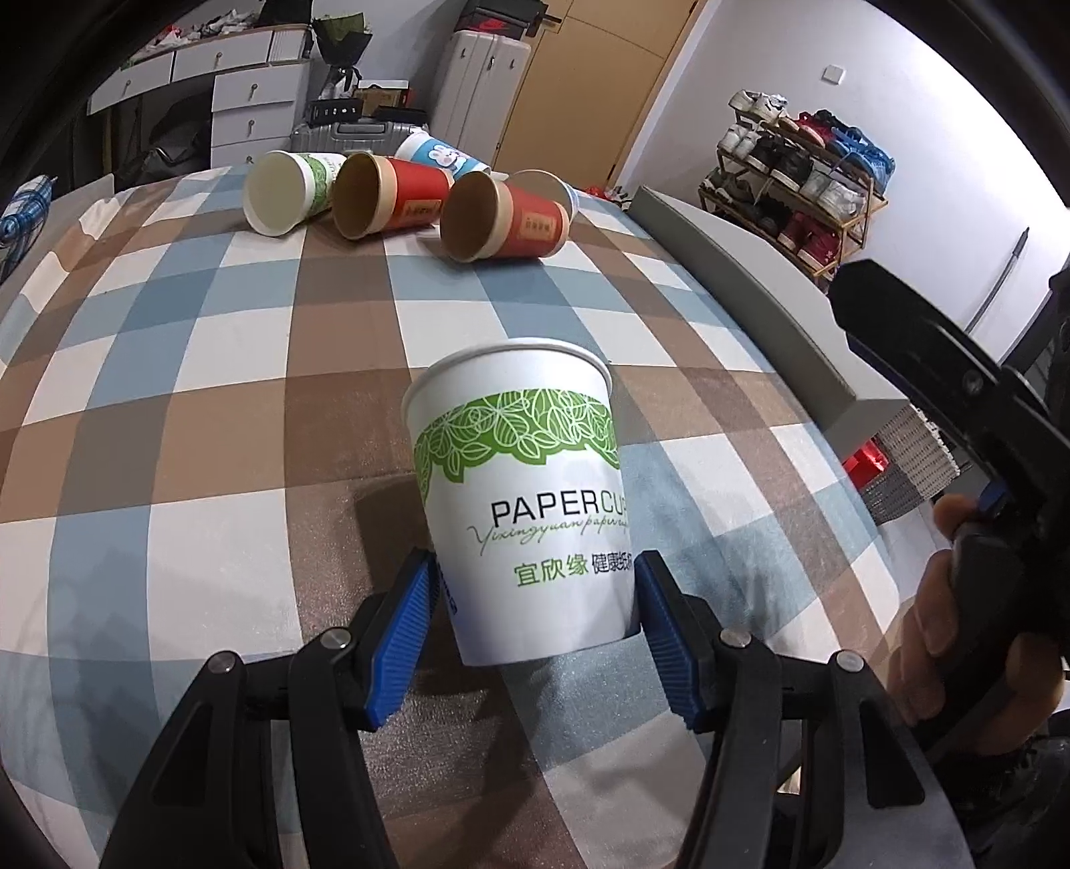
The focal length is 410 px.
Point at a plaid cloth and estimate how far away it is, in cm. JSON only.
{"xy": [209, 480], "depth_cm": 12.5}
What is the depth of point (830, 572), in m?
0.213
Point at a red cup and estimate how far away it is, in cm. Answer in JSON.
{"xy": [380, 194], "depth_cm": 21.9}
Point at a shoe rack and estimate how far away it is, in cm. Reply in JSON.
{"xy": [852, 233], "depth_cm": 88.3}
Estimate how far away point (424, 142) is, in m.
0.287
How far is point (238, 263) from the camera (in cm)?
20.4
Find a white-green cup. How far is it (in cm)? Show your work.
Location: (510, 424)
Opposite edges: (428, 520), (620, 477)
Size in pixels = sqrt((620 - 428)^2 + (520 - 477)^2) = 197 px
Physical size ≈ 5.4 cm
Depth = focal length * physical size / size in pixels = 410 * 5.4 / 197 = 11.2 cm
